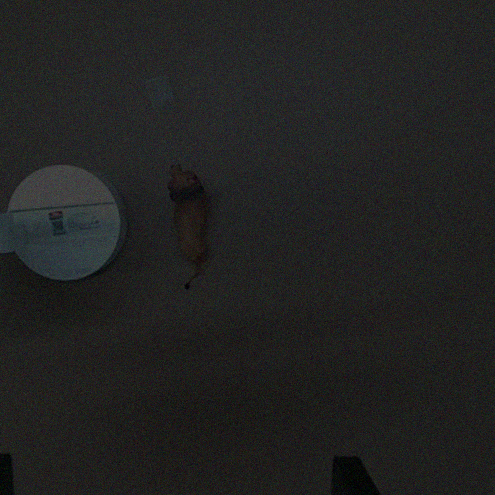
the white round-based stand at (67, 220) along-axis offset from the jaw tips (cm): 39.8
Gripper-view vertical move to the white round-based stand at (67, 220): up
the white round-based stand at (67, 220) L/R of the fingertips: left
